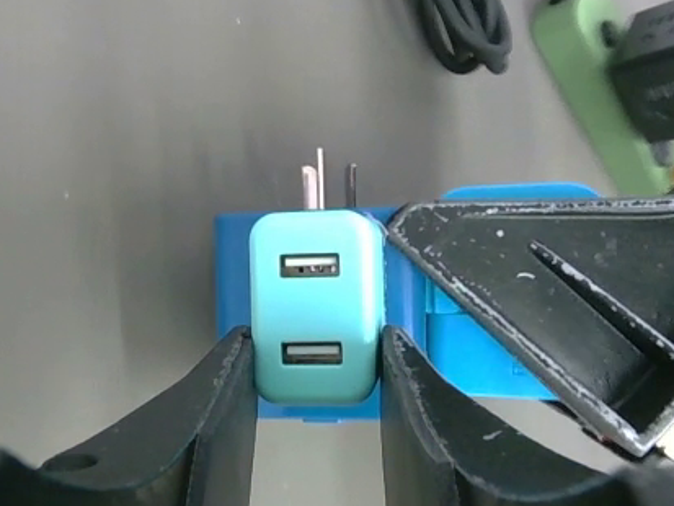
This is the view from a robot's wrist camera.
distance from camera to pixel (38, 195)? around 7.3 inches
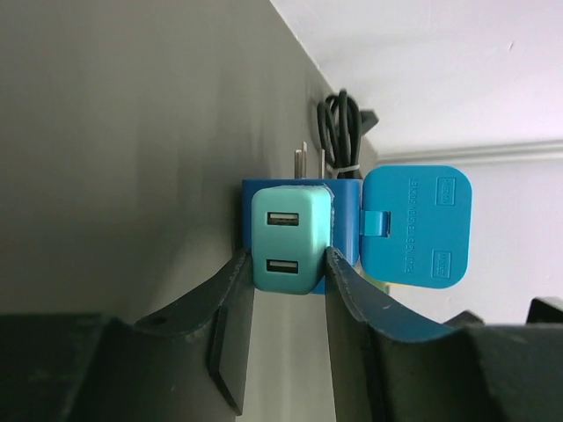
distance from camera to pixel (16, 204)? around 3.5 inches
